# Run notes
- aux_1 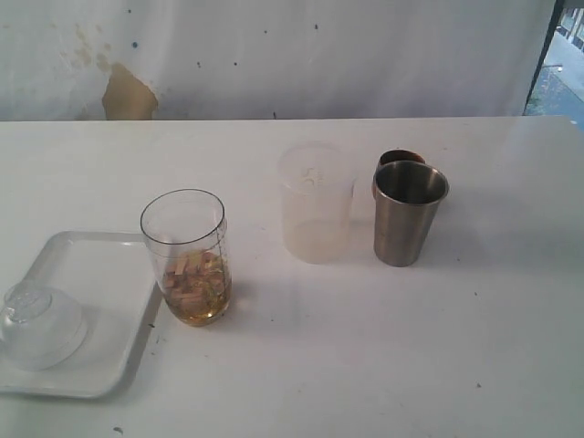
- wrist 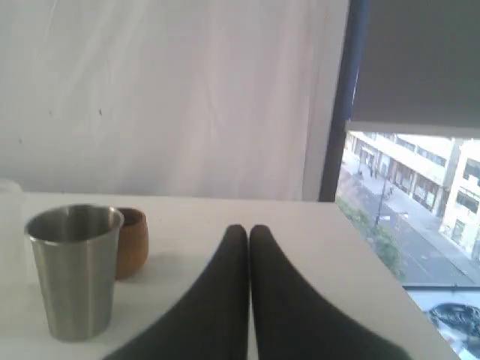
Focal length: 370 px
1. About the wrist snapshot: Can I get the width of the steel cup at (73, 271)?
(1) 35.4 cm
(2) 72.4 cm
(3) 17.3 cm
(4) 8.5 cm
(4)
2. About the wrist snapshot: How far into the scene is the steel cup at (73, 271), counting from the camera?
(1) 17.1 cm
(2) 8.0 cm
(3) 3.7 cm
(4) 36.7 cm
(4)
